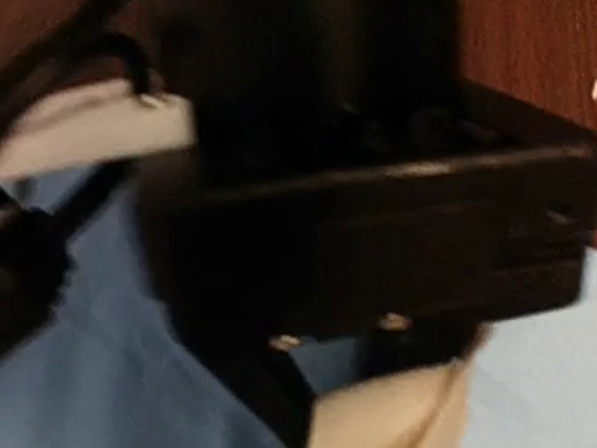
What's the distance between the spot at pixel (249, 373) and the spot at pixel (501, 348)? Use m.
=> Around 0.078 metres, point to point.
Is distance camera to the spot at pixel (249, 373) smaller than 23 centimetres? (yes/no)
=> Yes
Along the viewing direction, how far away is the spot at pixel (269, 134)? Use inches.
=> Approximately 3.7 inches.
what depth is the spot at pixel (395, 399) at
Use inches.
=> Its depth is about 4.5 inches.
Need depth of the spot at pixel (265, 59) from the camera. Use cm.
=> 9.0 centimetres from the camera.
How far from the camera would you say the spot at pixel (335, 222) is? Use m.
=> Maybe 0.078 metres.
